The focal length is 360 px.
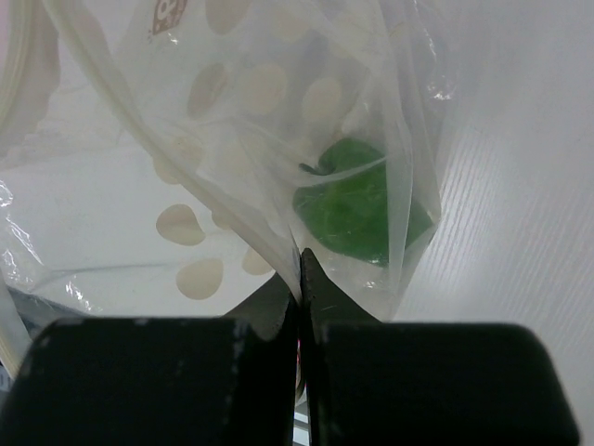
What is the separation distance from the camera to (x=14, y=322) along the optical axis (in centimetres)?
42.1

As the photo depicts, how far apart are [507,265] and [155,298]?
1.130 feet

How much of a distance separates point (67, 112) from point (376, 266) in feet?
1.093

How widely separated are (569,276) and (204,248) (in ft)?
1.046

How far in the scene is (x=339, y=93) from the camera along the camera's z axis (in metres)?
0.283

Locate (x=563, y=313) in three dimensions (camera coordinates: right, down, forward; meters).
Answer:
(0.213, 0.078, 0.291)

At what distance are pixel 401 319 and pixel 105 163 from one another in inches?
12.89

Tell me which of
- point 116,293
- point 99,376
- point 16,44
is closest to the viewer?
point 99,376

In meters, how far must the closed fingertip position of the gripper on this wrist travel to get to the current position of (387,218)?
0.166

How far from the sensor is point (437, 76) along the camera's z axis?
0.879ft

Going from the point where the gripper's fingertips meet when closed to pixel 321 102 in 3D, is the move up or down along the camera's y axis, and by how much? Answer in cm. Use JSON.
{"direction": "up", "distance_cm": 10.9}

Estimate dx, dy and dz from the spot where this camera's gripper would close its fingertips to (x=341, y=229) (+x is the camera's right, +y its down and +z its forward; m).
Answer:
(0.033, -0.009, 0.145)

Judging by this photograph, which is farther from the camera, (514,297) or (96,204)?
(96,204)

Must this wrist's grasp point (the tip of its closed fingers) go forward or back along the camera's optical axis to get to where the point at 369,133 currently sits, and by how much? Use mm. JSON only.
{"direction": "forward", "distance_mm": 138}

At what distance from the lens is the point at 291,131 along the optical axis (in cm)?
29.9

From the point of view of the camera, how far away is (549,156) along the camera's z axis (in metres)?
0.270

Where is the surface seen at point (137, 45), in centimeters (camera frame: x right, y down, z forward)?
(-14.1, -14.8, 30.9)

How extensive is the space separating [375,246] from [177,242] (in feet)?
0.650

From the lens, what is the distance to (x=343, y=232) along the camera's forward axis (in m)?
0.295

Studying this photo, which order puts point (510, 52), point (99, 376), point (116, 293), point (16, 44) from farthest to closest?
point (116, 293), point (16, 44), point (510, 52), point (99, 376)

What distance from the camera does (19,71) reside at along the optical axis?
345mm

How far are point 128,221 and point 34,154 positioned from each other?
0.122 metres

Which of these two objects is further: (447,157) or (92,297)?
(92,297)

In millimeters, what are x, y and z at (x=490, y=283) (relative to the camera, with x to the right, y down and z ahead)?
(156, 54, 297)

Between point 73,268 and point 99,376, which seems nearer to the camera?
point 99,376

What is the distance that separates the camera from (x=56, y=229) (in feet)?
1.318

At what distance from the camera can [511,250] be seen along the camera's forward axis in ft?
0.944
